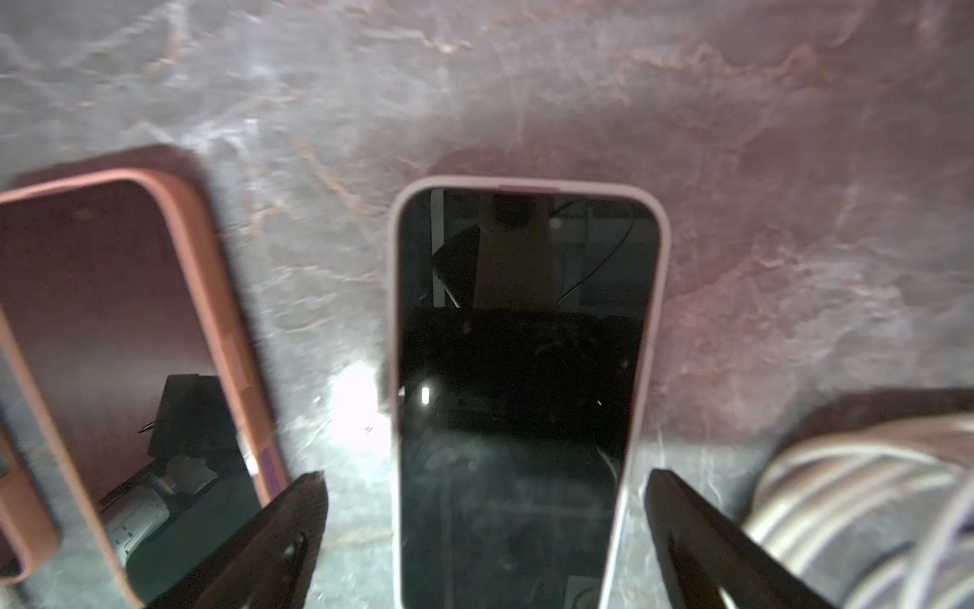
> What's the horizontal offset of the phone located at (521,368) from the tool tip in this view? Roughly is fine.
The left-right offset of the phone located at (521,368) with respect to the end effector is 1 cm right.
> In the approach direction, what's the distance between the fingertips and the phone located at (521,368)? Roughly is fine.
The remaining forward travel before the fingers are even with the phone located at (521,368) is 2 cm.
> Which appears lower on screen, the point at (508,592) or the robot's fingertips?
The point at (508,592) is lower in the picture.
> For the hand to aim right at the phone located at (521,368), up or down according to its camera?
To point straight at the phone located at (521,368), the robot's hand shifts in its camera picture up.
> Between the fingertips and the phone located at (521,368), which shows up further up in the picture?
In the picture, the phone located at (521,368) appears further up.
